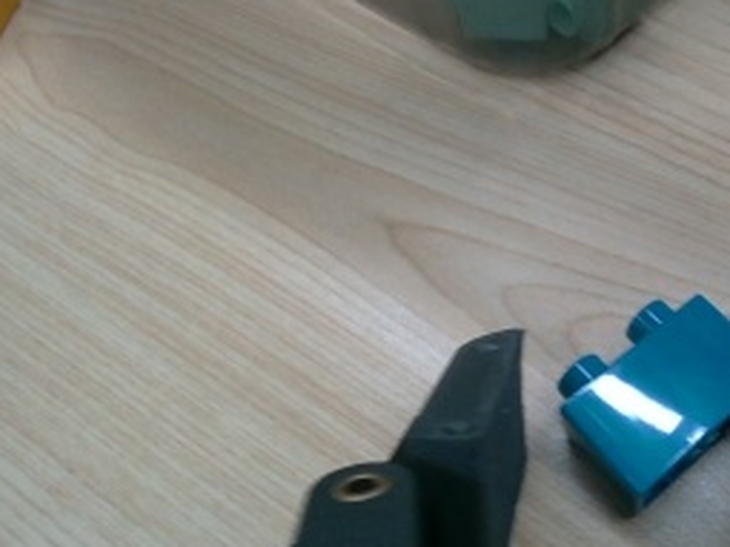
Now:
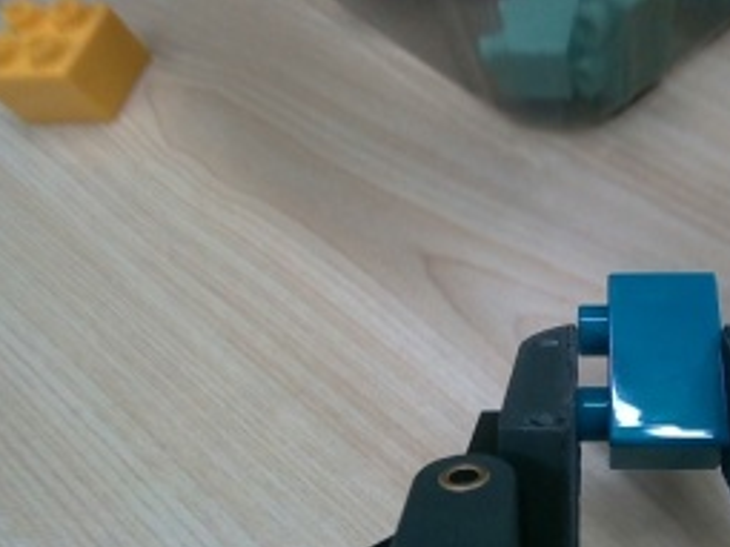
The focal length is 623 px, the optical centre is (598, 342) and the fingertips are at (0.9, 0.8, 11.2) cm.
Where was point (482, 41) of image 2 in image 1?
out of view
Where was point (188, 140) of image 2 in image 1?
[77, 98]
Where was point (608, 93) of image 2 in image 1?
[587, 33]
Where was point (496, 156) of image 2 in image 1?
[461, 107]
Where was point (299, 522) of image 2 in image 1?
out of view
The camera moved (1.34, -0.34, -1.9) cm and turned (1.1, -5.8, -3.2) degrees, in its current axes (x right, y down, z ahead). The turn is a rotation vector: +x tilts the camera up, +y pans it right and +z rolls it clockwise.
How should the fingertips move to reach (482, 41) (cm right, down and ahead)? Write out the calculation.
Same point in image 1: out of view, so can't triangulate
Estimated depth ≈ 14.5 cm
Right of the camera = (x - centre x) × depth / focal length = (482 - 598) × 14.5 / 623 = -2.7 cm
Down from the camera = (y - centre y) × depth / focal length = (41 - 342) × 14.5 / 623 = -7.0 cm
Offset = (right, down, depth) - fingertips = (-2.7, -7.0, 14.5) - (0.9, 0.8, 11.2) = (-3.6, -7.8, 3.3) cm
Between the fingers? no
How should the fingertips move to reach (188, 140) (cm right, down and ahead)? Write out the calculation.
Same point in image 1: (77, 98)
Lens distortion: small
Without the rotation = (77, 98) rotated by (-1.1, 5.8, 3.2) degrees = (192, 104)
Parallax in y = 104 - 140 = -36 px
Pixels from centre = 104 - 342 = -238 px
Depth = (focal length × move down - pixels from centre × move ahead) / parallax = (623 × (-0.34) - (-238) × (-1.9)) / (-36) = (-211.82 - 452.2) / (-36) = -664.02 / (-36) = 18.4 cm
Right of the camera = (x - centre x) × depth / focal length = (188 - 598) × 18.4 / 623 = -12.1 cm
Down from the camera = (y - centre y) × depth / focal length = (140 - 342) × 18.4 / 623 = -6.0 cm
Offset = (right, down, depth) - fingertips = (-12.1, -6.0, 18.4) - (0.9, 0.8, 11.2) = (-13.0, -6.8, 7.2) cm
Between the fingers? no
